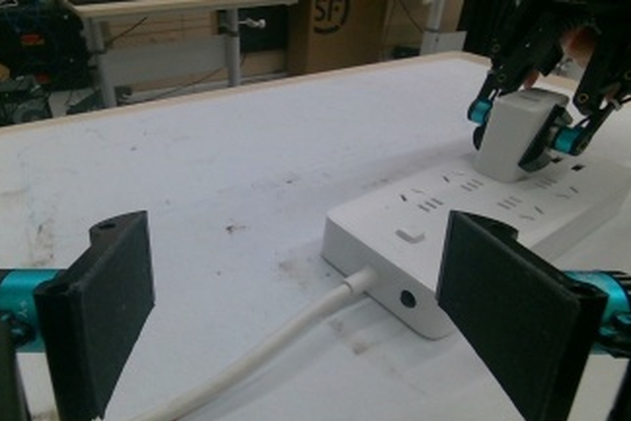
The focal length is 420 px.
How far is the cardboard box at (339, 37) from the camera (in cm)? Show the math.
Actual size ≈ 60.7 cm
Endpoints: (289, 37), (380, 37)
Size in pixels = 380 - 289 = 91 px
Depth = focal length × actual size / size in pixels = 420 × 60.7 / 91 = 280.2 cm
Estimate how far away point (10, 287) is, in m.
0.076
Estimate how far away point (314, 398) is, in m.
0.183
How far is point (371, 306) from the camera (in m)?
0.226
